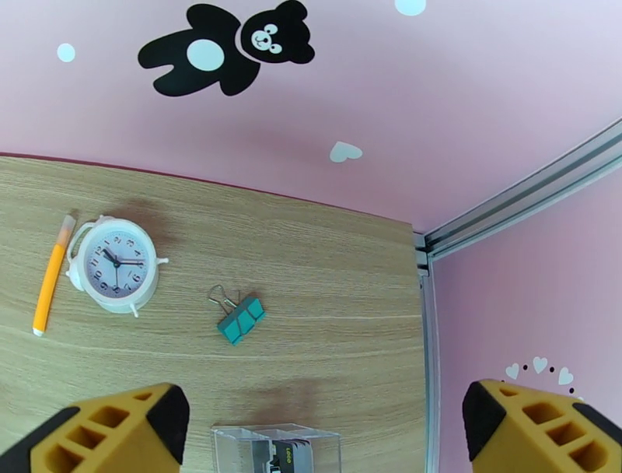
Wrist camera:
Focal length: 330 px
foreground pick, the surface at (159, 159) vs the surface at (339, 57)	the surface at (339, 57)
estimated 3D distance, the surface at (462, 261) to the surface at (159, 159)	45.6 centimeters
the surface at (93, 268) depth estimate	25.7 centimeters
camera depth of the surface at (497, 211)	41.0 centimeters
distance camera to the surface at (344, 113)	28.4 centimeters
camera-to-surface at (112, 298) distance	25.0 centimeters
